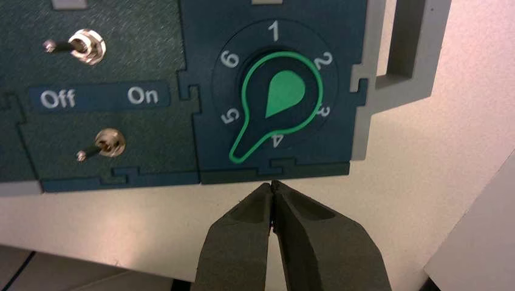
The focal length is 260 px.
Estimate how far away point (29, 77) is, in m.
0.137
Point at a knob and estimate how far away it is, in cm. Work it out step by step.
Location: (282, 108)
Edges: (241, 103), (314, 116)
Size in the image = √((314 − 241)² + (116 − 103)²) = 74 px
Physical size ≈ 3.8 cm
Depth = focal length × physical size ÷ size in the image = 260 × 3.8 ÷ 74 = 13.4 cm
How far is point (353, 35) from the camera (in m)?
0.141
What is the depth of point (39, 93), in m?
0.140
